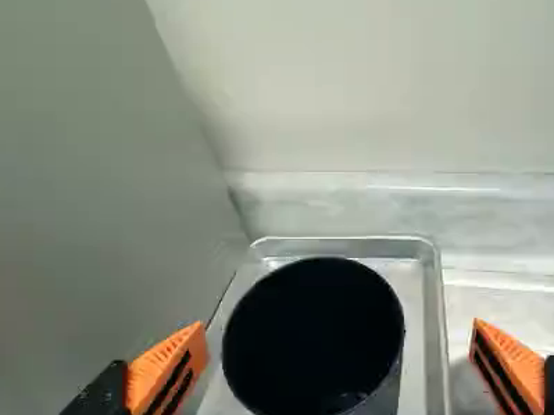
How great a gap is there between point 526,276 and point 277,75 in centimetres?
34.3

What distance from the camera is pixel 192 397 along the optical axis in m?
0.304

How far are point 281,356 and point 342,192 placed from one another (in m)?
0.226

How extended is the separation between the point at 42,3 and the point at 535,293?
0.452 metres

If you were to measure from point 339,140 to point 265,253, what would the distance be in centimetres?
16.9

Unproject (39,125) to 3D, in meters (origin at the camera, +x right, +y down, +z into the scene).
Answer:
(-0.128, -0.043, 0.214)

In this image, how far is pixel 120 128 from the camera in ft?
0.861

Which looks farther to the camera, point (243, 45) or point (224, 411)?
point (243, 45)

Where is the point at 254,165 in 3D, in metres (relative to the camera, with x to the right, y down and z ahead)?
(-0.025, -0.049, 0.435)

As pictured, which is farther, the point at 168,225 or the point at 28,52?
the point at 168,225

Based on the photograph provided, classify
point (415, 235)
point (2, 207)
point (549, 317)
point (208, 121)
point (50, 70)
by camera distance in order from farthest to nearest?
point (208, 121), point (415, 235), point (549, 317), point (50, 70), point (2, 207)

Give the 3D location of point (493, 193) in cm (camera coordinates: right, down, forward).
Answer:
(22.3, -1.6, 31.7)

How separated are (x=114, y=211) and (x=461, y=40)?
0.304 m

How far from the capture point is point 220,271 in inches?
14.64

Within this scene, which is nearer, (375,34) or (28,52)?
(28,52)

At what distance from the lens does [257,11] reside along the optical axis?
1.079 ft

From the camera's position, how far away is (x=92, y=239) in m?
0.240

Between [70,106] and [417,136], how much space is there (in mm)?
287

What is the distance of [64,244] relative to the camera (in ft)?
0.730

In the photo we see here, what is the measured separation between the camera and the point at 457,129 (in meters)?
0.318

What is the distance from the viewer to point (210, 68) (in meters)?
0.380

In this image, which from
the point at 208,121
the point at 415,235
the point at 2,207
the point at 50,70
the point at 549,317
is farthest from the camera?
the point at 208,121

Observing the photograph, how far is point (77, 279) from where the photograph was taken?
229 mm
